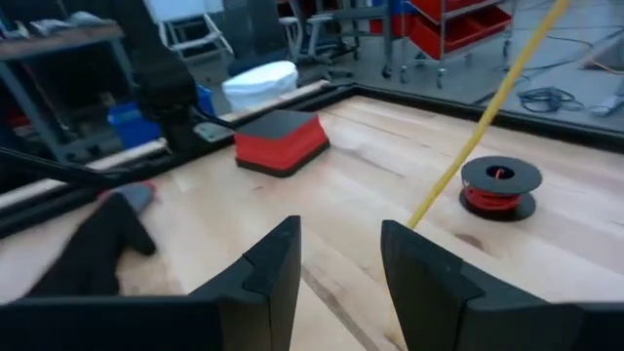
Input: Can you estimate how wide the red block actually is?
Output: Around 13.5 cm across.
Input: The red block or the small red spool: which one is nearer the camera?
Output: The small red spool is closest.
